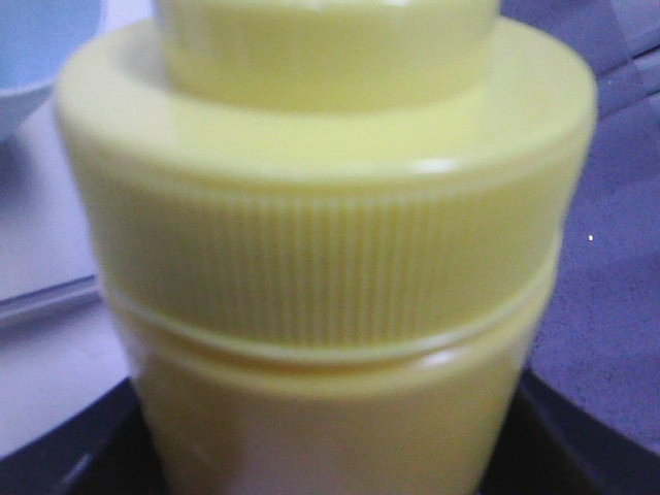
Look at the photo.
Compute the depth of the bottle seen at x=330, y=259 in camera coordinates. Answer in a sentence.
The bottle seen at x=330, y=259 sits about 4.9 centimetres away.
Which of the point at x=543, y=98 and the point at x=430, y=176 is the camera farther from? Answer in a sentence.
The farther one is the point at x=543, y=98.
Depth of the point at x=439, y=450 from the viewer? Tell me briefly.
Somewhere near 6.9 centimetres.
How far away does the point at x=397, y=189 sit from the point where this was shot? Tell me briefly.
Close to 5.2 centimetres.
